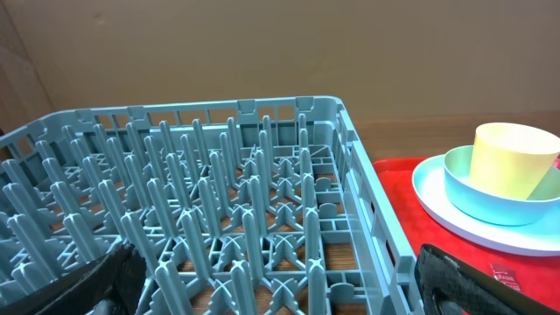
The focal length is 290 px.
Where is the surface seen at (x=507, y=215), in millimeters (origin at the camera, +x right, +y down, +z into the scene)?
(243, 61, 300)

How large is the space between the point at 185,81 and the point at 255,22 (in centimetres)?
18.7

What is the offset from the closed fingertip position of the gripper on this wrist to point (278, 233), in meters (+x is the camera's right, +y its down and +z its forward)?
(-0.001, 0.049, 0.222)

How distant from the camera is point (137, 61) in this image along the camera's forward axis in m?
0.570

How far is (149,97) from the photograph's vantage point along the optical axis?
60.7cm

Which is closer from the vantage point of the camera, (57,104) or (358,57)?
(358,57)

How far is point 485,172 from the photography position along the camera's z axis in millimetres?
321

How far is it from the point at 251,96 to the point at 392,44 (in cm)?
29.6

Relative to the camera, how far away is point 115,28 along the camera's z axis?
54.0cm

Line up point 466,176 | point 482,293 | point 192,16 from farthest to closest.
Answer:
point 192,16
point 466,176
point 482,293

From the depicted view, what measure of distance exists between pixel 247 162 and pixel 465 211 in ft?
0.950

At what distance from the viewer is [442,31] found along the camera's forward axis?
529 mm

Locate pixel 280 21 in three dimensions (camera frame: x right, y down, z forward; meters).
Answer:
(0.000, -0.256, 0.528)

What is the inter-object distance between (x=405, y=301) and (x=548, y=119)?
621mm

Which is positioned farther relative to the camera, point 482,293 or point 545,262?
point 545,262

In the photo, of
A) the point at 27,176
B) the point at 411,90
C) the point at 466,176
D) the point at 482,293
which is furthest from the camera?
the point at 411,90

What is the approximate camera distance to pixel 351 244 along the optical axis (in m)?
0.310

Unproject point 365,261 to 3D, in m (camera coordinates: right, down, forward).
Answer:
(0.075, 0.091, 0.250)

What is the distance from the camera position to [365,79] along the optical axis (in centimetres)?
57.6

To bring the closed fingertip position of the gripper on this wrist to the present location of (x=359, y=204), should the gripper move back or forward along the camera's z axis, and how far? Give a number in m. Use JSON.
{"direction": "forward", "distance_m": 0.169}

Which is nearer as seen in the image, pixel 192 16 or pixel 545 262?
pixel 545 262

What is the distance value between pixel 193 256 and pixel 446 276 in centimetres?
22.2

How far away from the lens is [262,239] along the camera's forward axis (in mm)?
308

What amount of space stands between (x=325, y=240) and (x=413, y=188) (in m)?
0.162

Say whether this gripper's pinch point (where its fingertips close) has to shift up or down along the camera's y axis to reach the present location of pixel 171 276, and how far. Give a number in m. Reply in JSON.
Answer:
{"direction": "down", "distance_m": 0.052}

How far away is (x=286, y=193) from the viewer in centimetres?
37.5

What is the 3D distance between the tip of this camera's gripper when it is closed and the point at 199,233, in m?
0.171
